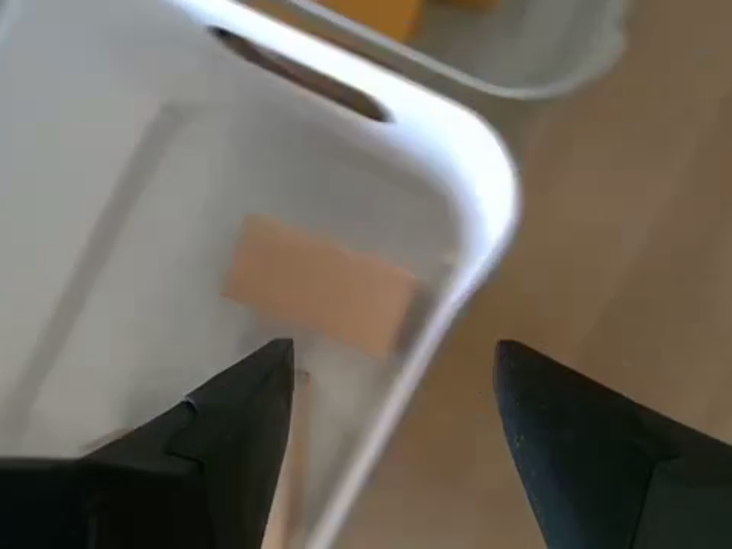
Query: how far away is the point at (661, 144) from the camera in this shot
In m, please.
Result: 0.185 meters
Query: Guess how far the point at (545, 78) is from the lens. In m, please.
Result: 0.189 meters
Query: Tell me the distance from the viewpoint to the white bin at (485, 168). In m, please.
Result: 0.119 meters
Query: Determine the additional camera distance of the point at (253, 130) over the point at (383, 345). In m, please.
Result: 0.038 meters
